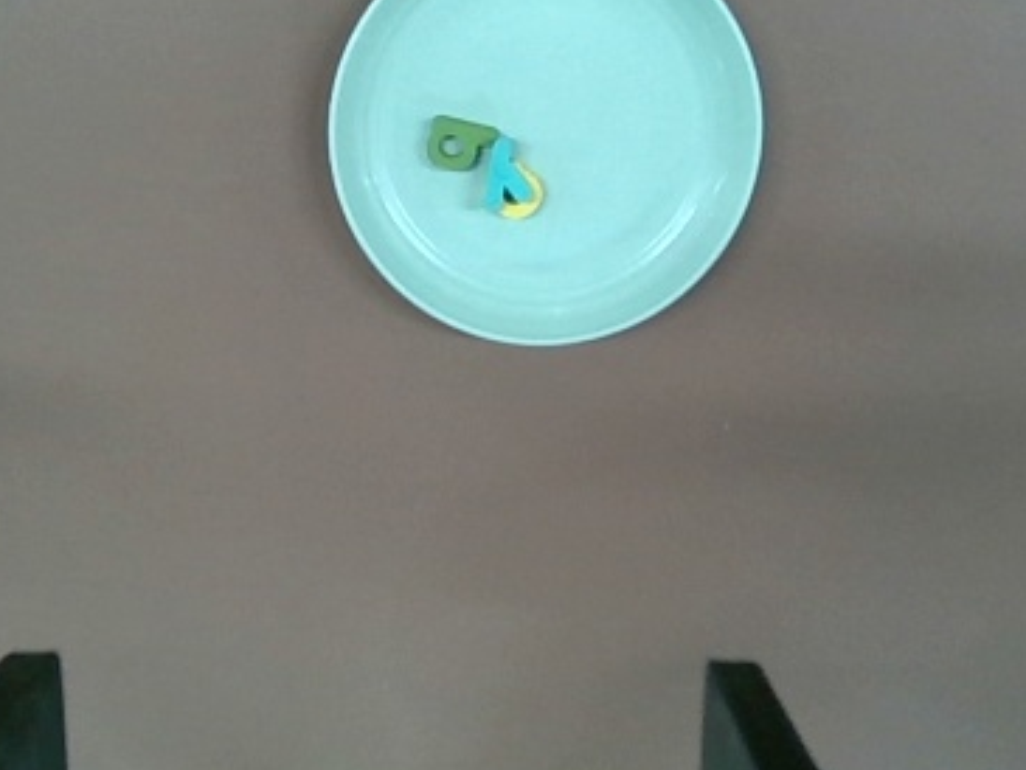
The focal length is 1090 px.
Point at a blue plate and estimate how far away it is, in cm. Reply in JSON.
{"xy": [566, 32], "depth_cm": 50.6}
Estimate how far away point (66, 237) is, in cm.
54.0
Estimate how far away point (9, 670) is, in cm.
14.3
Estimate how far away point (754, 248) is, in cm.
53.8
